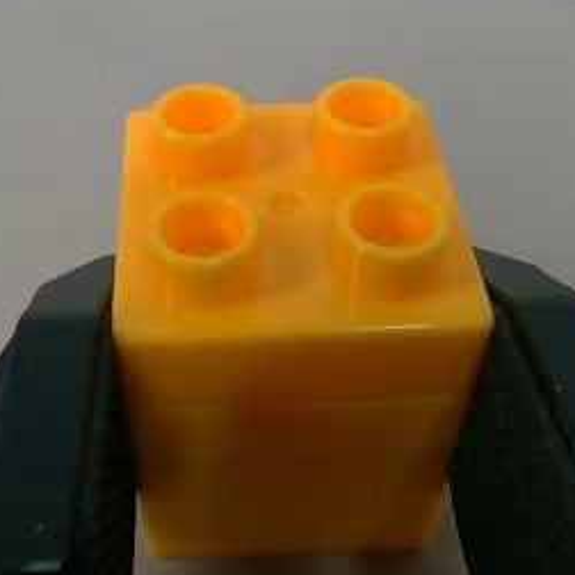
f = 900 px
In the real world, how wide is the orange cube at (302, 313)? 31 mm.
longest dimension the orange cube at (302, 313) 46 mm.
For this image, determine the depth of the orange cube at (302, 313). 73 mm.
